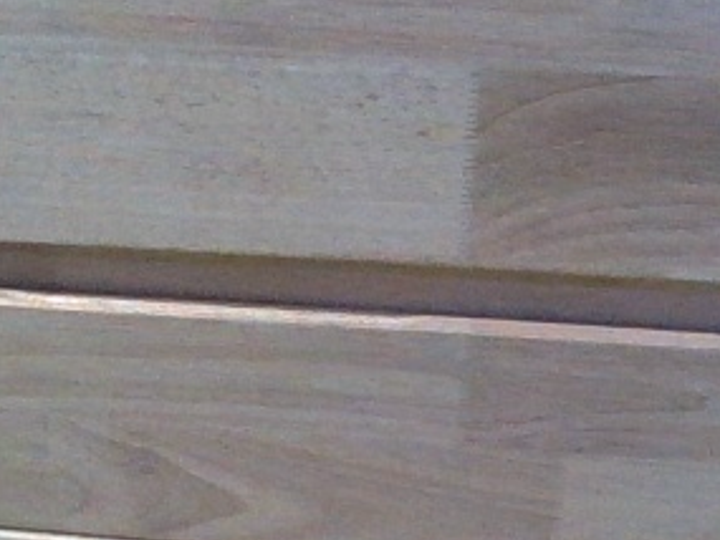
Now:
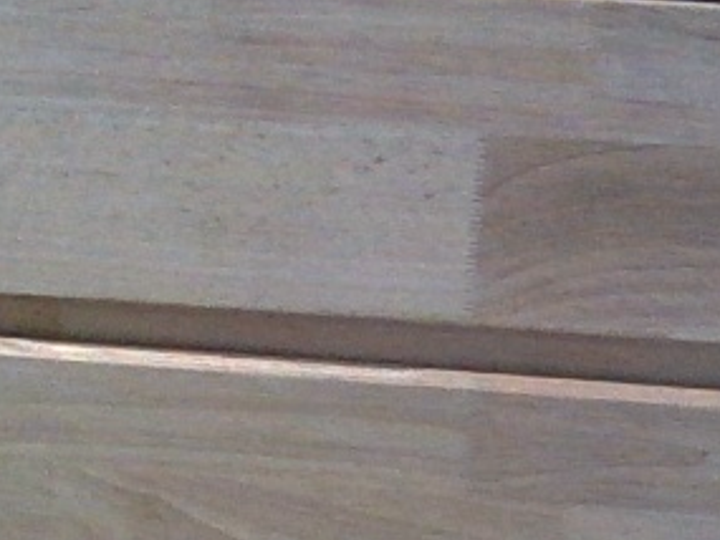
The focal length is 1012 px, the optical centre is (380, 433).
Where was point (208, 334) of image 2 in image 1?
[202, 282]
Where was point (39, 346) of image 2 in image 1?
[32, 297]
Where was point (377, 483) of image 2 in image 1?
[374, 433]
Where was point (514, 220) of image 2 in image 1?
[508, 157]
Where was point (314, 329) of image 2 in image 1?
[309, 274]
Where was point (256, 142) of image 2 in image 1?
[248, 79]
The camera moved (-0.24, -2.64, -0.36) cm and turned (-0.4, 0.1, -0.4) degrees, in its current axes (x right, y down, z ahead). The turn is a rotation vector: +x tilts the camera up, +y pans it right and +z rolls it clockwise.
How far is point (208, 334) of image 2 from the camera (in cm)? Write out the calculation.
Same point in image 1: (202, 282)
Lens distortion: small
With the camera's turn undone = (202, 282) rotated by (0.4, -0.1, 0.4) degrees = (201, 273)
Shift in y = 273 - 334 = -61 px
Pixels from centre = 273 - 433 = -160 px
Depth = (focal length * move down - pixels from centre * move ahead) / shift = (1012 * (-2.64) - (-160) * (-0.36)) / (-61) = (-2671.68 - 57.6) / (-61) = -2729.28 / (-61) = 44.7 cm
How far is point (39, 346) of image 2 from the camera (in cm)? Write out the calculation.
Same point in image 1: (32, 297)
Lens distortion: small
With the camera's turn undone = (32, 297) rotated by (0.4, -0.1, 0.4) degrees = (31, 287)
Shift in y = 287 - 346 = -59 px
Pixels from centre = 287 - 433 = -146 px
Depth = (focal length * move down - pixels from centre * move ahead) / shift = (1012 * (-2.64) - (-146) * (-0.36)) / (-59) = (-2671.68 - 52.56) / (-59) = -2724.24 / (-59) = 46.2 cm
